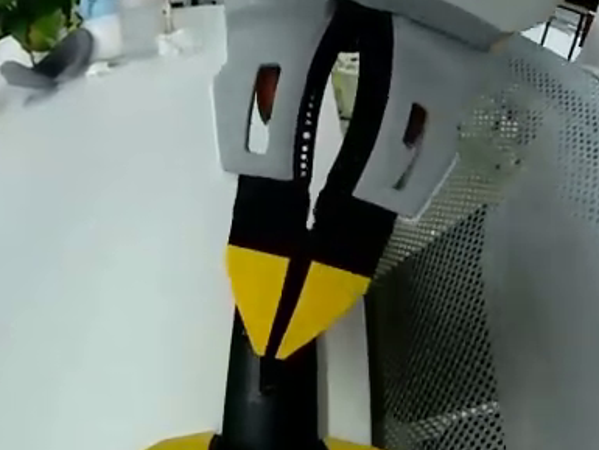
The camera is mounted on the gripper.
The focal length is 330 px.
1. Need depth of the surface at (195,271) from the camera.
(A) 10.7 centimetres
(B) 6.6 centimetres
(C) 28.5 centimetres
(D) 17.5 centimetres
D
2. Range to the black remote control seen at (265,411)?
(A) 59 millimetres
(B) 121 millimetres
B
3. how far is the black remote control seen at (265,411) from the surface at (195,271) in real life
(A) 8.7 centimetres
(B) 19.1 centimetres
A
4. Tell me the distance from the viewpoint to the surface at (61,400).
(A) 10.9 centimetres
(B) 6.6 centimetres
A
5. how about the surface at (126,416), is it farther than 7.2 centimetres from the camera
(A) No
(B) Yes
B
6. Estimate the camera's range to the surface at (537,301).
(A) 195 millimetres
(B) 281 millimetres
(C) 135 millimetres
C
